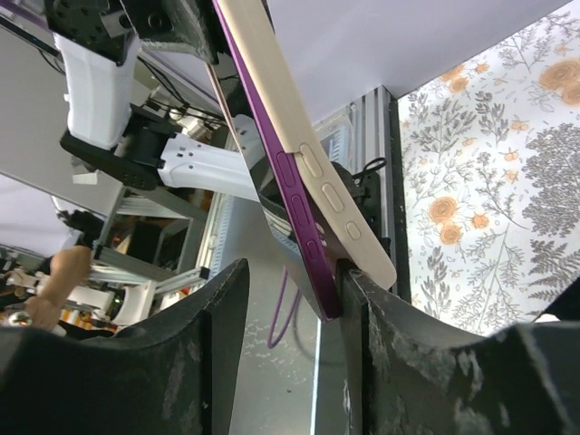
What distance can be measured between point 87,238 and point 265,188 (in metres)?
2.25

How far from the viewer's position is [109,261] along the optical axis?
80.98 inches

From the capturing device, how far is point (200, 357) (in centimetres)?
7.8

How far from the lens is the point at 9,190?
8.428 ft

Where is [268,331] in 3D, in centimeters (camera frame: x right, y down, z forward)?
(-4.5, 19.7, 63.7)

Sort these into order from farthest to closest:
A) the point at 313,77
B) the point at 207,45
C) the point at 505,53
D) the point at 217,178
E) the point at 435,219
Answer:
the point at 313,77, the point at 505,53, the point at 435,219, the point at 217,178, the point at 207,45

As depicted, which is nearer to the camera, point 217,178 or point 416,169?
point 217,178

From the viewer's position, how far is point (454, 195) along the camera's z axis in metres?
0.48

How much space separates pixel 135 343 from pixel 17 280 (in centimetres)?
111.1

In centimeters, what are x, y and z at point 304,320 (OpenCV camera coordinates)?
(1.9, 16.3, 58.4)

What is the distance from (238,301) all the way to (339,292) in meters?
0.04

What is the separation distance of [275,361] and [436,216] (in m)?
0.35

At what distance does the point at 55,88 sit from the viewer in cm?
196.2

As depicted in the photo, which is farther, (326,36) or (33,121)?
(33,121)

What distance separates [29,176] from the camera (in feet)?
6.03

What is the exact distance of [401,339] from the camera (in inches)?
2.65

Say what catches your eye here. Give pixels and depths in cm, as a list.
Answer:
- cream case (326,195): 11.5 cm

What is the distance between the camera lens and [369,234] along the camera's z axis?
0.12 meters
